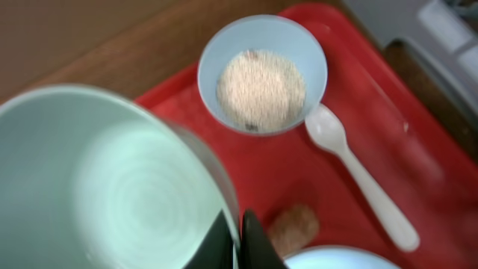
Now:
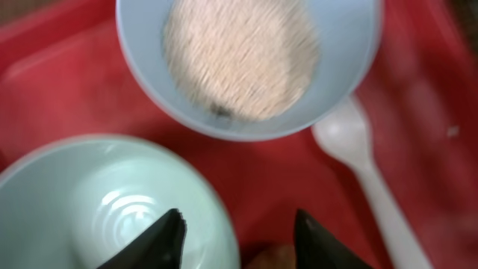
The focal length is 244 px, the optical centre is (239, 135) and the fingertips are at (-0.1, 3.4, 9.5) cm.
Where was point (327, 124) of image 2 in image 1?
[314, 126]
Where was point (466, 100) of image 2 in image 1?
[409, 105]
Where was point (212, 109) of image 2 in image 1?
[246, 127]
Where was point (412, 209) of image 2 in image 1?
[384, 180]
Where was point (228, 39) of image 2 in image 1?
[252, 88]
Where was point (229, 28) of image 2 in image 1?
[251, 82]
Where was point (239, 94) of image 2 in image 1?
[260, 117]
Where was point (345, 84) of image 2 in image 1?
[316, 96]
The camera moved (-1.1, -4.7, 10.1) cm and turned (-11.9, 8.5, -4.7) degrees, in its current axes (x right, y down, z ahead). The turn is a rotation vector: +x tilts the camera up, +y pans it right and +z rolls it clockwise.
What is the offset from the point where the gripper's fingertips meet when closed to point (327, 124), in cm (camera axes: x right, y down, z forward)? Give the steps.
Match in image 1: (314, 126)
Lens distortion: small
Corrected for the turn = (314, 126) rotated by (11.9, -8.5, 4.7) degrees = (280, 80)
Shift in x = 280 - 327 = -47 px
Pixels from centre = 280 - 239 = 41 px
Depth = (focal length × move right - pixels from centre × move ahead) / shift = (244 × (-1.1) - 41 × 10.1) / (-47) = (-268.4 - 414.1) / (-47) = -682.5 / (-47) = 14.5 cm
Right of the camera = (x - centre x) × depth / focal length = (327 - 239) × 14.5 / 244 = 5.2 cm
Down from the camera = (y - centre y) × depth / focal length = (124 - 135) × 14.5 / 244 = -0.7 cm
From the fingertips = (right, down, depth) - fingertips = (5.2, -0.7, 14.5) - (-0.1, 3.4, 9.5) = (5.3, -4.1, 5.0) cm
Is that point where the fingertips would close? no
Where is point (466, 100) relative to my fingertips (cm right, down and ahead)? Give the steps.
Match in image 1: (409, 105)
Lens distortion: small
Corrected for the turn = (409, 105) rotated by (11.9, -8.5, 4.7) degrees = (369, 69)
Shift in x = 369 - 466 = -97 px
Pixels from centre = 369 - 239 = 130 px
Depth = (focal length × move right - pixels from centre × move ahead) / shift = (244 × (-1.1) - 130 × 10.1) / (-97) = (-268.4 - 1313) / (-97) = -1581.4 / (-97) = 16.3 cm
Right of the camera ≈ 15.4 cm
Down from the camera ≈ -2.4 cm
From the fingertips = (right, down, depth) - fingertips = (15.4, -2.4, 16.3) - (-0.1, 3.4, 9.5) = (15.5, -5.8, 6.8) cm
Is that point where the fingertips would close? no
